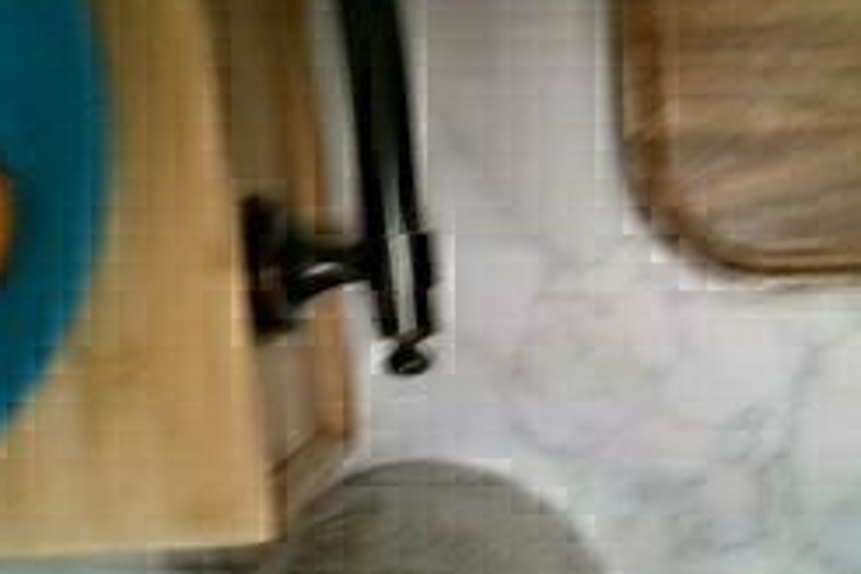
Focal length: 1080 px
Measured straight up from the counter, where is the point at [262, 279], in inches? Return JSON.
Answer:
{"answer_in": 4.2}
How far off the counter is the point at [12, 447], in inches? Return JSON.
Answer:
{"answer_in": 5.2}
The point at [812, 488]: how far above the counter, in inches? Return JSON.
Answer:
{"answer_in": 0.0}
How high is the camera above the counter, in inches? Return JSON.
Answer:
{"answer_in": 17.4}
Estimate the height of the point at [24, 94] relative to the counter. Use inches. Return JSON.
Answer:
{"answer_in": 5.4}
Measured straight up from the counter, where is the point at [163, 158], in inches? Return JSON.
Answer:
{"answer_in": 5.1}
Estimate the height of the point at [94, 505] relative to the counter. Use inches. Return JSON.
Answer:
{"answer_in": 5.2}
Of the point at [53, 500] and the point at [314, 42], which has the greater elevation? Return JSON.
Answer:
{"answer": "point at [53, 500]"}
